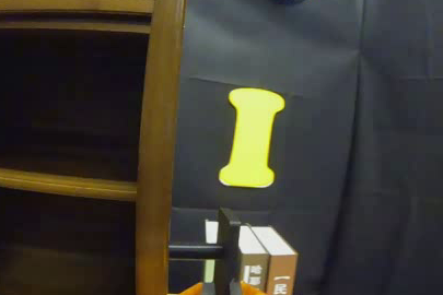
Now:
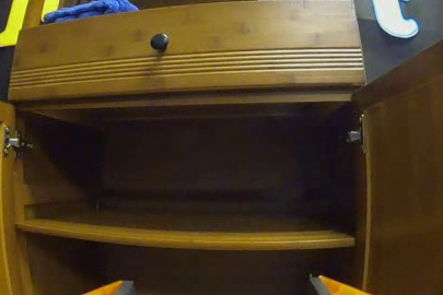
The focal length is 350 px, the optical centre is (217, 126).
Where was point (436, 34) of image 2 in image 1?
[332, 1]
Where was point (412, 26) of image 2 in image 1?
out of view
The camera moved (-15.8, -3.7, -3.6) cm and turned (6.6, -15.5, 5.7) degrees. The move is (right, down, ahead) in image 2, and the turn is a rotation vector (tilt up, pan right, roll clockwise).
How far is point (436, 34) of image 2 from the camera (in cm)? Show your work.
Match in image 1: (332, 1)
Lens distortion: too large to triangulate
Depth ≈ 104.1 cm
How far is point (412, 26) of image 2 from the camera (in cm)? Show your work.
Match in image 1: out of view, so can't triangulate
Depth ≈ 103.8 cm
